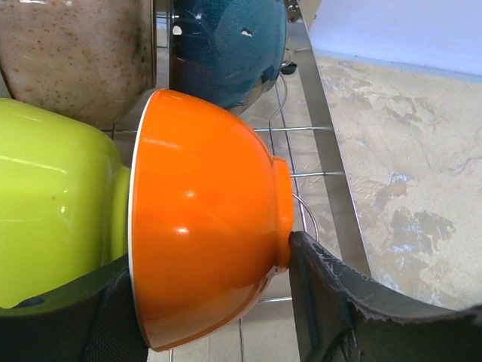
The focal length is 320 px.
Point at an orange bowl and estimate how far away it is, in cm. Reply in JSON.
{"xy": [202, 210], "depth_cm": 10.4}
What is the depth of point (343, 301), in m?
0.07
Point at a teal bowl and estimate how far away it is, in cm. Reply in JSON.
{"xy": [225, 45], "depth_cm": 16.2}
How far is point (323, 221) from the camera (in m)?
0.27
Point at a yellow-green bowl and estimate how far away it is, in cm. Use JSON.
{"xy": [14, 203], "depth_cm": 10.6}
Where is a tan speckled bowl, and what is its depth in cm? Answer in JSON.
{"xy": [74, 53], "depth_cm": 14.9}
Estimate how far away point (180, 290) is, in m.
0.10
